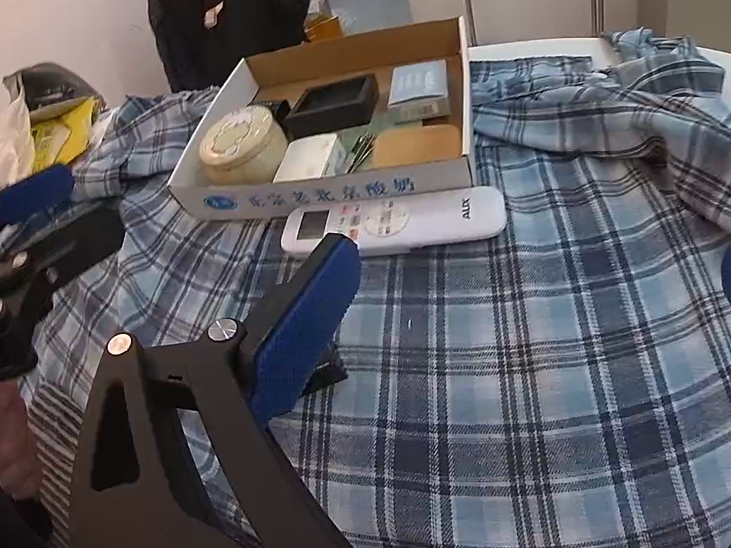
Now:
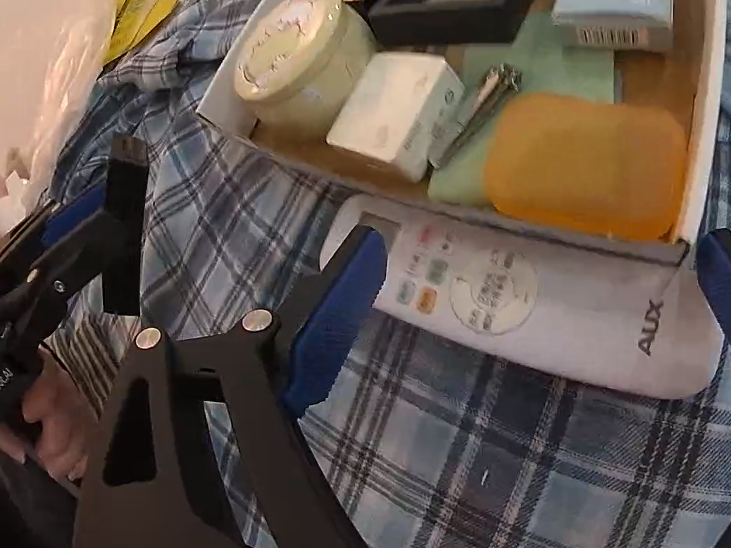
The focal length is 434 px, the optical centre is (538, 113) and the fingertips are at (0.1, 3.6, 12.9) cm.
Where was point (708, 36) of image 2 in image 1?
[463, 94]
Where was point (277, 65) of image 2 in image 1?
[238, 142]
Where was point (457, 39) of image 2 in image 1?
[337, 127]
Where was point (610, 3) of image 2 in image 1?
[415, 94]
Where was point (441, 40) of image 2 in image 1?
[328, 130]
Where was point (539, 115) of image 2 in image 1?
[391, 137]
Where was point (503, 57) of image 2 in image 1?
[365, 132]
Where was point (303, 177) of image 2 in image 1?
[250, 221]
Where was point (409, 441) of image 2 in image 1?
[358, 325]
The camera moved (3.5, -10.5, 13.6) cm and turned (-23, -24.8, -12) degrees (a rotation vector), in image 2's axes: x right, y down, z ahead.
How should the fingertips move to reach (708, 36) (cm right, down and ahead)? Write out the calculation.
In image 1: (463, 94)
Lens distortion: small
Without the rotation = (463, 94) rotated by (23, 24.8, 12) degrees = (685, -95)
Disparity in y = -95 − 36 = -131 px
Pixels from centre = -95 − 113 = -208 px
Depth = (focal length × move down − pixels from centre × move ahead) / disparity = (434 × (-10.5) − (-208) × 13.6) / (-131) = (-4557 − (-2828.8)) / (-131) = -1728.2 / (-131) = 13.2 cm
Right of the camera ≈ 5.5 cm
Down from the camera ≈ -2.5 cm
Offset = (right, down, depth) − fingertips = (5.5, -2.5, 13.2) − (0.1, 3.6, 12.9) = (5.4, -6.1, 0.3) cm
If I closed now, would that point be between the fingertips? no
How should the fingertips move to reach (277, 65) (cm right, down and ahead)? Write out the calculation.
In image 1: (238, 142)
Lens distortion: too large to triangulate
Estimated depth ≈ 16.2 cm
Right of the camera ≈ -11.2 cm
Down from the camera ≈ -2.0 cm
Offset = (right, down, depth) − fingertips = (-11.2, -2.0, 16.2) − (0.1, 3.6, 12.9) = (-11.3, -5.6, 3.3) cm
If I closed now, would that point be between the fingertips? no
